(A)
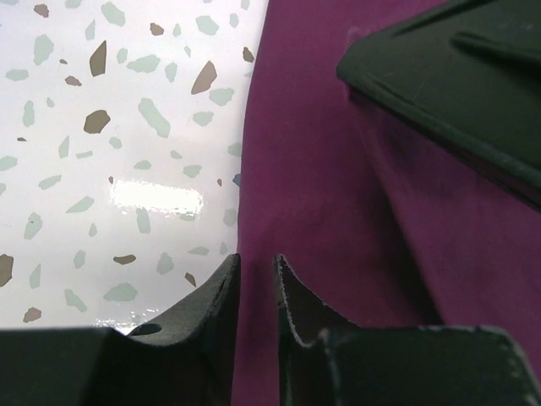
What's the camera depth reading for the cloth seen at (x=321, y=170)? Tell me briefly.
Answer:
Seen from the camera, the cloth seen at (x=321, y=170) lies at a depth of 22.2 centimetres.
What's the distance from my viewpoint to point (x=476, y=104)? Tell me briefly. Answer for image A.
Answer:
The range from the camera to point (x=476, y=104) is 8.1 centimetres.
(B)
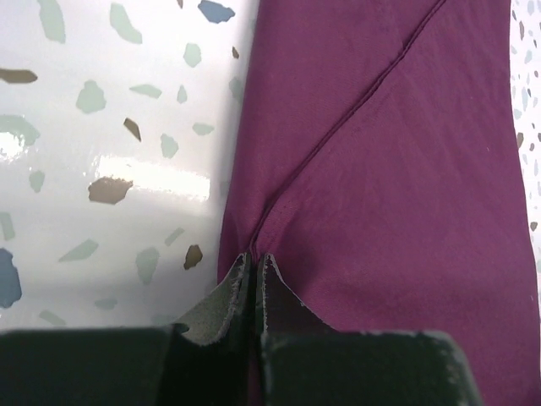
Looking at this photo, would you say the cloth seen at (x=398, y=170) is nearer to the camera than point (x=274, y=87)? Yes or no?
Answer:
No.
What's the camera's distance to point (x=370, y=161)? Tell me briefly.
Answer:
The depth of point (x=370, y=161) is 21.6 centimetres.
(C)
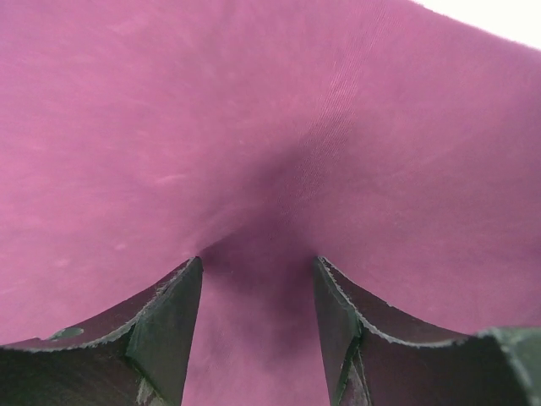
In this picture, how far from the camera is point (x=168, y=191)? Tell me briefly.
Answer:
In this image, the depth of point (x=168, y=191) is roughly 14.5 centimetres.
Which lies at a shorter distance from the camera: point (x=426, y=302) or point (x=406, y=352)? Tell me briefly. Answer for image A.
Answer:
Between point (x=406, y=352) and point (x=426, y=302), the nearer to the camera turns out to be point (x=406, y=352).
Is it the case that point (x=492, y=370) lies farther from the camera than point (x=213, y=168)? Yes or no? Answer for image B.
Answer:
Yes.
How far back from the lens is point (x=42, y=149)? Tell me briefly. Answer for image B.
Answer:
Point (x=42, y=149) sits 12.9 centimetres from the camera.
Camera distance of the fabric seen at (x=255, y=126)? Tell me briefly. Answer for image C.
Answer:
The fabric seen at (x=255, y=126) sits 14.6 centimetres from the camera.
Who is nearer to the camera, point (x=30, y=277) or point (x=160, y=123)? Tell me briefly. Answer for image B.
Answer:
Looking at point (x=30, y=277) and point (x=160, y=123), the camera sits closer to point (x=30, y=277).
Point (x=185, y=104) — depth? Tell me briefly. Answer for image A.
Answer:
From the lens, point (x=185, y=104) is about 23.1 centimetres away.
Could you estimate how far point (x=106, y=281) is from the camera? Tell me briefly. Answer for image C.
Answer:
Seen from the camera, point (x=106, y=281) lies at a depth of 14.7 centimetres.
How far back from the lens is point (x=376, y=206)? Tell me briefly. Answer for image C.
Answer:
Point (x=376, y=206) is at a depth of 15.4 centimetres.
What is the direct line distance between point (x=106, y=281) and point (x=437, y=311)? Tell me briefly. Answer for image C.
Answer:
The segment joining point (x=106, y=281) and point (x=437, y=311) has a length of 15.8 centimetres.
